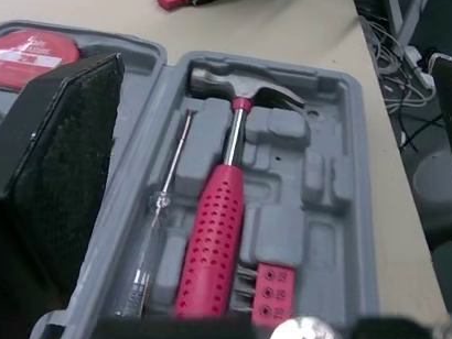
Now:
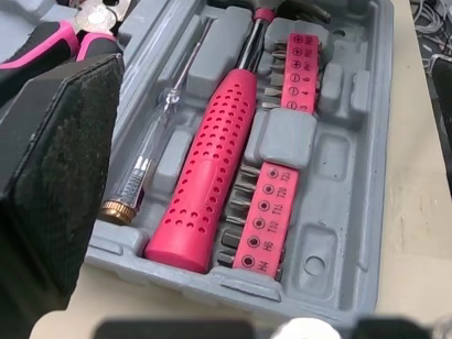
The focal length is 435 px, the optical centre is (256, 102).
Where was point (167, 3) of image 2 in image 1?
[147, 100]
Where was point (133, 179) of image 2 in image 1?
[134, 296]
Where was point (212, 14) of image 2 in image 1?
[192, 107]
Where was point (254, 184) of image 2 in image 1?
[252, 288]
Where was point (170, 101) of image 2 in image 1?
[161, 205]
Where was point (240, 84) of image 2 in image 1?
[228, 181]
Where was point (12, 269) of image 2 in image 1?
on the gripper
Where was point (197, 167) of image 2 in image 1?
[195, 276]
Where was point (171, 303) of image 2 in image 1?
out of view
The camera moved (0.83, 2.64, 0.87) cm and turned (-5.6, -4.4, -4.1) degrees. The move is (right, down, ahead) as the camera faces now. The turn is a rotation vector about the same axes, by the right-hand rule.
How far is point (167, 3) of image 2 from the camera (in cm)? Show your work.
Same point in image 1: (147, 100)
Lens distortion: small
Without the rotation = (147, 100) rotated by (5.6, 4.4, 4.1) degrees = (183, 51)
Disparity in y = 51 - 3 = 48 px
Pixels from centre = 51 - 102 = -51 px
Depth = (focal length · move down - pixels from centre · move ahead) / disparity = (435 · 2.64 - (-51) · 0.87) / 48 = (1148.4 - (-44.37)) / 48 = 1192.77 / 48 = 24.8 cm
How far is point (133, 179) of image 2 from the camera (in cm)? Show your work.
Same point in image 1: (134, 296)
Lens distortion: small
Without the rotation = (134, 296) rotated by (5.6, 4.4, 4.1) degrees = (162, 237)
Disparity in y = 237 - 179 = 58 px
Pixels from centre = 237 - 102 = 135 px
Depth = (focal length · move down - pixels from centre · move ahead) / disparity = (435 · 2.64 - 135 · 0.87) / 58 = (1148.4 - 117.45) / 58 = 1030.95 / 58 = 17.8 cm
